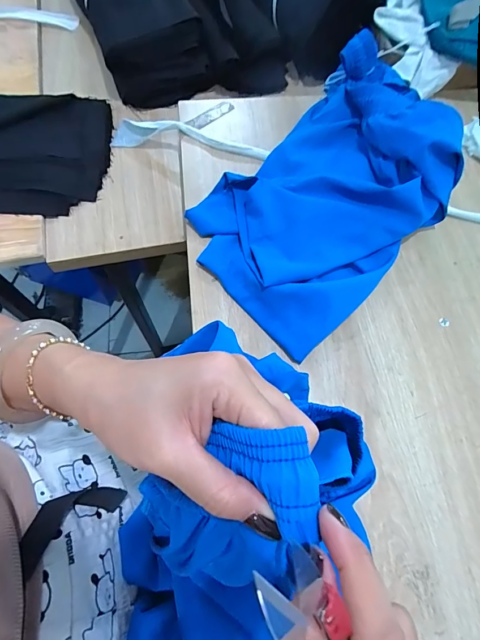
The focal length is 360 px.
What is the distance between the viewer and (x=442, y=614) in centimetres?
32.4

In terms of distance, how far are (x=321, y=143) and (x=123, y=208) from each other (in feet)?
0.99

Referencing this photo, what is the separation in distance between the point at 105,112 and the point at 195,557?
0.62m

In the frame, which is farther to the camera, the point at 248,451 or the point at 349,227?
the point at 349,227

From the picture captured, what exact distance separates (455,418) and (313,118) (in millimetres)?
448

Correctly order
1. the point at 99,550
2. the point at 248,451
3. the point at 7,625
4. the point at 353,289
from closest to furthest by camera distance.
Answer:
the point at 248,451 → the point at 7,625 → the point at 99,550 → the point at 353,289

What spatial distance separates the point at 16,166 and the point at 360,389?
55.0 cm

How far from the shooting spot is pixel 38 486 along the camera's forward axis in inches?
12.46

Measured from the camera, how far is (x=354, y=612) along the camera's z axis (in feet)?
0.40

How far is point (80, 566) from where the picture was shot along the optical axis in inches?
11.38

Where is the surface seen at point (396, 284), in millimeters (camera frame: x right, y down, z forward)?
(195, -45, 453)

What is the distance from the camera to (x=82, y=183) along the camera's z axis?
0.53m

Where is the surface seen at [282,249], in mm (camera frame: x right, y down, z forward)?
(51, -85, 441)

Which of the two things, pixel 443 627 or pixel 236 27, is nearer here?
pixel 443 627

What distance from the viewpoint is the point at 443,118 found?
1.436 ft

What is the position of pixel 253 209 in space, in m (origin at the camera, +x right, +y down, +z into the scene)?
(0.018, -0.140, 0.460)

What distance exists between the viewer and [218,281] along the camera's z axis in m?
0.45

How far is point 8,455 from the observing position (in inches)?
14.36

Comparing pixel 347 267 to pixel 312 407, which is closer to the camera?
pixel 312 407

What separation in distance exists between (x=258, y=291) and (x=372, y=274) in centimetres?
13.4

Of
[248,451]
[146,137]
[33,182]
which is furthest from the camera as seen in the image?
[146,137]

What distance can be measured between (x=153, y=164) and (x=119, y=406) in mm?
512

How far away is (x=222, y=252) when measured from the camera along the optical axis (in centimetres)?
45.8
